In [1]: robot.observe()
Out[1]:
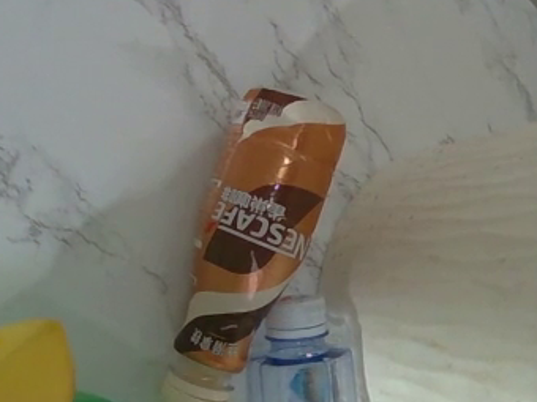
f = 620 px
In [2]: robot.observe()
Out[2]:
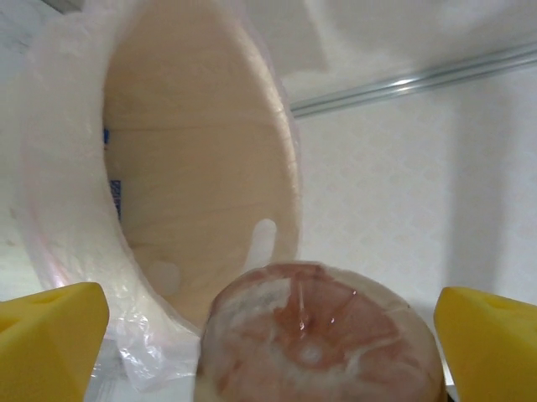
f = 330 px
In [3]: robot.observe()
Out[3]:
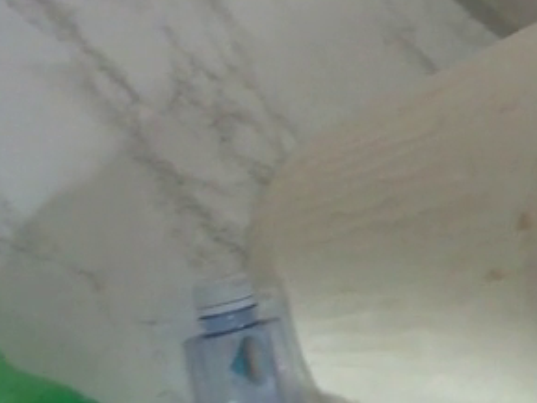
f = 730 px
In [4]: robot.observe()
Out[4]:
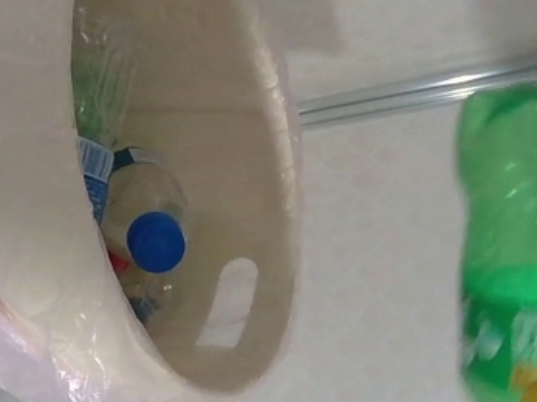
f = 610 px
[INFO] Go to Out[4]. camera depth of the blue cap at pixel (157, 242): 321 mm
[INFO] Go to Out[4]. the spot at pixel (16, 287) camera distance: 210 mm
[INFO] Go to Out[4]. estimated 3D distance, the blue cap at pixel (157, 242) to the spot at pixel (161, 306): 102 mm
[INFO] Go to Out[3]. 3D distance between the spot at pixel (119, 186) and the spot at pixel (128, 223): 22 mm
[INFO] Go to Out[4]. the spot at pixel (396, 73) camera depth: 864 mm
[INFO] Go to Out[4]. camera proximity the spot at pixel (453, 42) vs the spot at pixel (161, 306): the spot at pixel (161, 306)
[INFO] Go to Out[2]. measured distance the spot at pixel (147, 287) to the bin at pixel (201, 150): 269 mm
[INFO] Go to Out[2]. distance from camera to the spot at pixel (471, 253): 657 mm
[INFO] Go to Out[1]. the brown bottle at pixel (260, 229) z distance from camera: 291 mm
